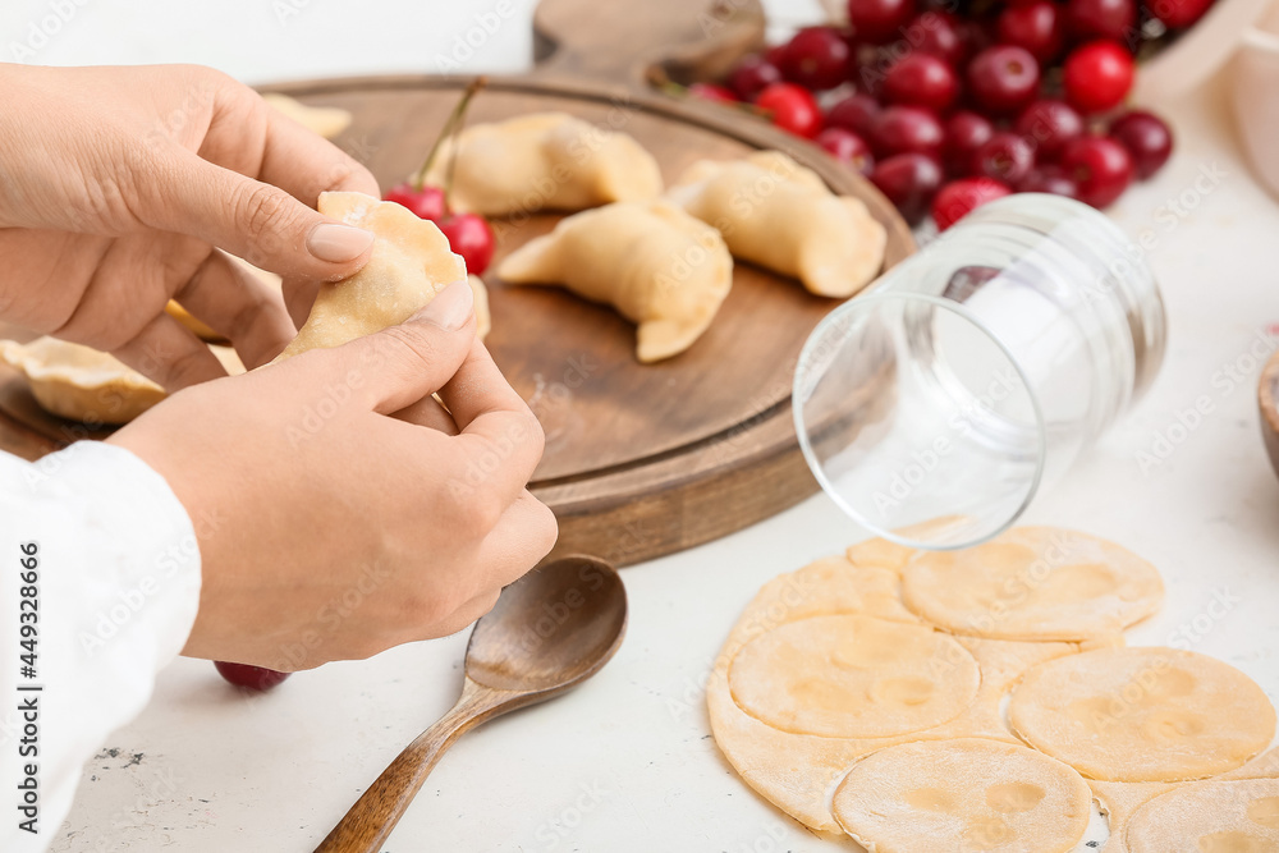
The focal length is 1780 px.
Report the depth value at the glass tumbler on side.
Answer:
About 531 mm.
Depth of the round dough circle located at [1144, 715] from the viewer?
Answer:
Approximately 430 mm.
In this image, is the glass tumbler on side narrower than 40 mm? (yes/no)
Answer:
No.
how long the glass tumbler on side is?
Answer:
About 109 mm.
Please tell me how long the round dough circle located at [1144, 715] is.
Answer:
Around 64 mm long.
